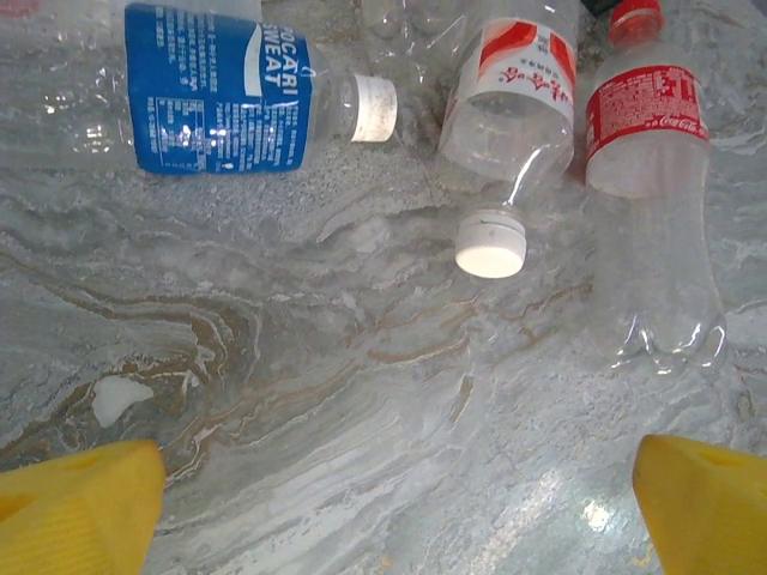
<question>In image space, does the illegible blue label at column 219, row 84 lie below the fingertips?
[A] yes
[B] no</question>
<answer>B</answer>
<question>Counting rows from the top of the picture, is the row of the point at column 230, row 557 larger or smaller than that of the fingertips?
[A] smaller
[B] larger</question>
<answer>B</answer>
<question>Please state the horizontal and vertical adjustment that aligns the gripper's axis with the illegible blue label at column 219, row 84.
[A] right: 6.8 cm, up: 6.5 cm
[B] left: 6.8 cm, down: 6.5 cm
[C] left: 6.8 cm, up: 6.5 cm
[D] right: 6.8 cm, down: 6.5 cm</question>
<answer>C</answer>
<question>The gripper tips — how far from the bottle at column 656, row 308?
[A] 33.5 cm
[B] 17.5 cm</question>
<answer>B</answer>
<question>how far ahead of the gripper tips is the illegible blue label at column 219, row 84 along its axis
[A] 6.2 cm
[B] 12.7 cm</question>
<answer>B</answer>
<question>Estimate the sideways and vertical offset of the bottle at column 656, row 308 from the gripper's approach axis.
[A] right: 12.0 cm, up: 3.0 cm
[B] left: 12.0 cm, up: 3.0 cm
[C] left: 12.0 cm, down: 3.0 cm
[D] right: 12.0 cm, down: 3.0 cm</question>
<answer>D</answer>
